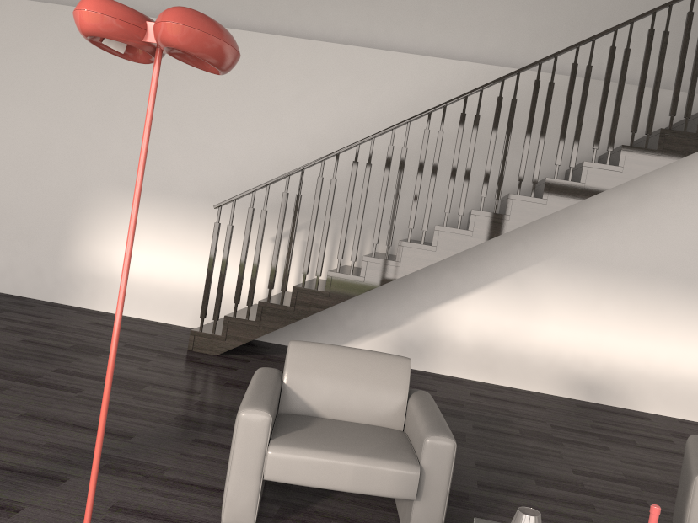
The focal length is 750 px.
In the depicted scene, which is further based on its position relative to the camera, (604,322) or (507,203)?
(604,322)

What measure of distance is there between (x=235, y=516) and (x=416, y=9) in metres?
6.33

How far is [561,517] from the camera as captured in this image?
3948mm

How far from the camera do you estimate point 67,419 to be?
428cm

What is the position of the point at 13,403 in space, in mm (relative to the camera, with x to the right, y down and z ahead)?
(-1939, 821, 4406)

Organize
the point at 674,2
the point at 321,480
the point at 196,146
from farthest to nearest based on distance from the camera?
the point at 196,146 → the point at 674,2 → the point at 321,480

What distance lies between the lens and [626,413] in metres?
6.79

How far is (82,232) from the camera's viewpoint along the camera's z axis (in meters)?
7.66

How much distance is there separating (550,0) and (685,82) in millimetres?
1676

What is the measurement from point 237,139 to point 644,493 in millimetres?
4838

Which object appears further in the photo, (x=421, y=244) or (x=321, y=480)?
(x=421, y=244)

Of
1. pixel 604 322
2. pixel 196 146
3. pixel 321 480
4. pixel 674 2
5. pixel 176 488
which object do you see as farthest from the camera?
pixel 196 146

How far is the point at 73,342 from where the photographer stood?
6150mm

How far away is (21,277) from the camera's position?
778 centimetres

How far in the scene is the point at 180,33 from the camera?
1.56 m

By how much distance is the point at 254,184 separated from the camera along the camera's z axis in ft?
24.2

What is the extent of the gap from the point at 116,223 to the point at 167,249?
0.59 meters

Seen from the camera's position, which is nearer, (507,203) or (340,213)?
(507,203)

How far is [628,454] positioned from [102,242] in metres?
5.29

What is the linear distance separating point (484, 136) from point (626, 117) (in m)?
1.33

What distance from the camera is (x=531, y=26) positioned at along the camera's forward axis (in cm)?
791

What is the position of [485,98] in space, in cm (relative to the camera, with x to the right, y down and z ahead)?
(130, -156, 703)

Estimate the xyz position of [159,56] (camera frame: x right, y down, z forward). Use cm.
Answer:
(-44, -47, 173)
